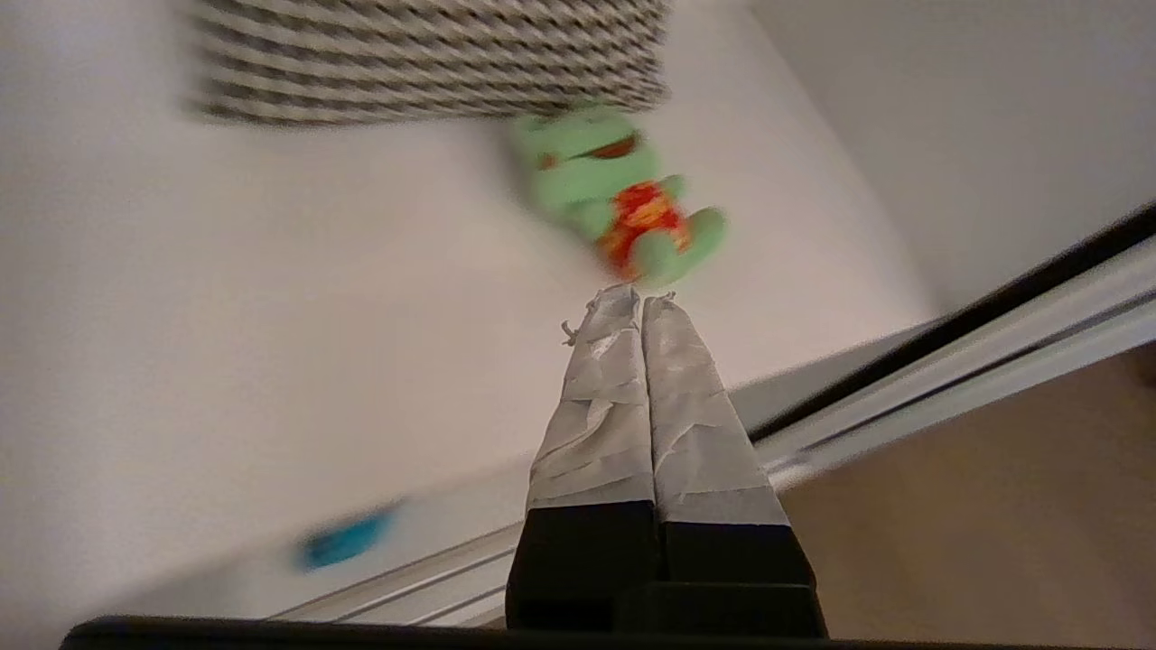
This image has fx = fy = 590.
Not the length, the width: how wide is the frog? (Unit: metres) Use a full sentence. The physical width of the frog comes out to 0.098m.
From this vantage point, how far off is the frog? (Unit: metres) Use a full sentence. The range from the camera to the frog is 0.472m.
